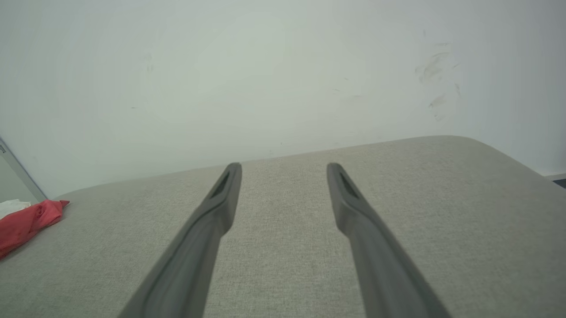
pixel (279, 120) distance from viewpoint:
62.7 cm.
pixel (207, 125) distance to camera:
65.0 cm.
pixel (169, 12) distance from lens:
52.7 cm.
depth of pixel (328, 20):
50.9 cm.
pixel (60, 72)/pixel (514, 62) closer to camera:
Pixel (514, 62).
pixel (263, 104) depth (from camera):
60.9 cm.
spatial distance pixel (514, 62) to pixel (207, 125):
84.2 cm.
